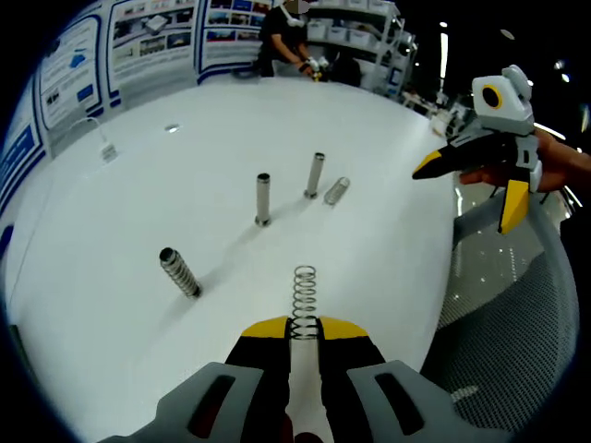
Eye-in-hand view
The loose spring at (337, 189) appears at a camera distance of 0.246 metres.
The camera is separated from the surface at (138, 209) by 0.188 metres.
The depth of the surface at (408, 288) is 0.175 metres.
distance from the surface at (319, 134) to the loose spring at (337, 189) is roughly 0.208 metres
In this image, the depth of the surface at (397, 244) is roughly 0.213 metres.
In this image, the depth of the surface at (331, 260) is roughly 0.186 metres.
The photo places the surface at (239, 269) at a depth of 0.167 metres.
